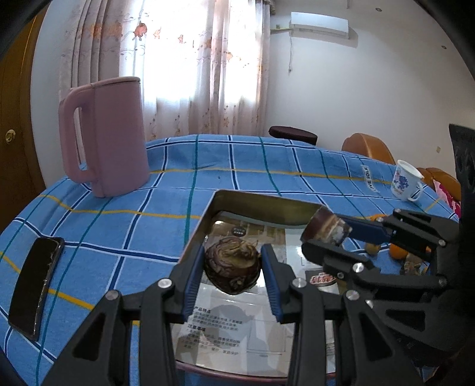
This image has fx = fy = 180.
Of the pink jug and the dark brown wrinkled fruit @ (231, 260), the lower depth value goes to the dark brown wrinkled fruit.
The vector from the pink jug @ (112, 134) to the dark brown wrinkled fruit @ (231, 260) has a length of 29 cm.
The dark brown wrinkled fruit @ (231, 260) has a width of 3 cm.
